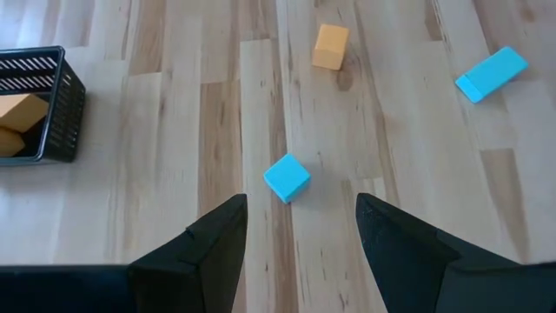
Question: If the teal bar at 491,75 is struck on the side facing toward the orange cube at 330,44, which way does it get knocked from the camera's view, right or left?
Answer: Right.

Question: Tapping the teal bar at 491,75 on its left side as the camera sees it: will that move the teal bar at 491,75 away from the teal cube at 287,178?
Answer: Yes.

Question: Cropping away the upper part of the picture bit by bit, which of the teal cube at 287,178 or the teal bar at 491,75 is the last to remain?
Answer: The teal cube.

